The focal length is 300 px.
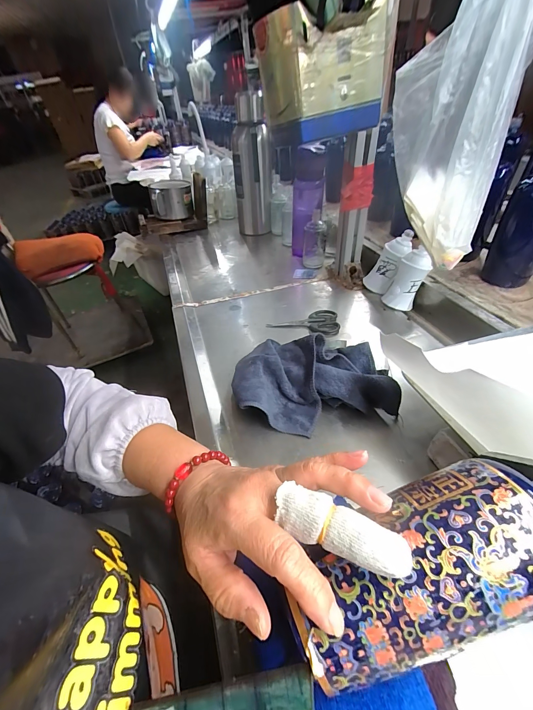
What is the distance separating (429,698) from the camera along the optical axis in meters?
0.165

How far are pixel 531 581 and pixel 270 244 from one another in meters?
0.873

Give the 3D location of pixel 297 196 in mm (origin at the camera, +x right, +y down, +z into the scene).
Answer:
(72, -379, 748)

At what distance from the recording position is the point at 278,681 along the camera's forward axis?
0.144 meters

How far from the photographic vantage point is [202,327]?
1.925ft

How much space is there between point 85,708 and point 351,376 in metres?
0.345

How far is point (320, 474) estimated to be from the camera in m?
0.179

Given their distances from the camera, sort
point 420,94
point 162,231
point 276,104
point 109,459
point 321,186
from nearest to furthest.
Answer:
point 109,459
point 420,94
point 276,104
point 321,186
point 162,231

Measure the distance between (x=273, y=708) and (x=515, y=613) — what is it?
133mm

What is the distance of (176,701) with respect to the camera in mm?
144

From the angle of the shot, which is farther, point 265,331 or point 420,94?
point 265,331

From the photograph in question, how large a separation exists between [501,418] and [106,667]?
0.314m

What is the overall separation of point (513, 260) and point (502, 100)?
369mm

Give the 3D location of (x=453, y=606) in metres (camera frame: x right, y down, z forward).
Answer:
(0.096, 0.129, 0.145)

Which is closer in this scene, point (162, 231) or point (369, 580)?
point (369, 580)

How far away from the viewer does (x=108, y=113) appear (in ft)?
6.988

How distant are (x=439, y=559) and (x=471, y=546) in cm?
1.8

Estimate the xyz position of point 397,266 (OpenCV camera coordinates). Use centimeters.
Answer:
(25.1, -16.6, 58.9)

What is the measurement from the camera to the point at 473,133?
31.9cm

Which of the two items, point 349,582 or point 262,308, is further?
point 262,308

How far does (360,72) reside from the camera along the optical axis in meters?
0.460

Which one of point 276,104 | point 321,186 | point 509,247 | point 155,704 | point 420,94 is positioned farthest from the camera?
point 321,186

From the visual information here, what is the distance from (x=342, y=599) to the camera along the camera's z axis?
6.04 inches
